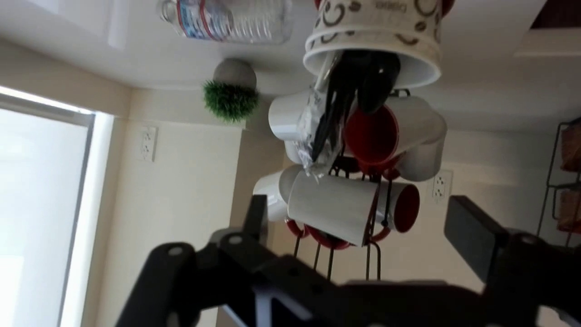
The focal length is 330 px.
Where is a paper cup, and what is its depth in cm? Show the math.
Pixel: (377, 27)
Opposite edges: (305, 44), (440, 44)
Apparent size = 440 - 305 = 135 px
Physical size ~ 7.8 cm
Depth = focal length * physical size / apparent size = 330 * 7.8 / 135 = 19.1 cm
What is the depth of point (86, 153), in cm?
109.4
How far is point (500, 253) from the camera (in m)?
0.100
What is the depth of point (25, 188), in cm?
97.2
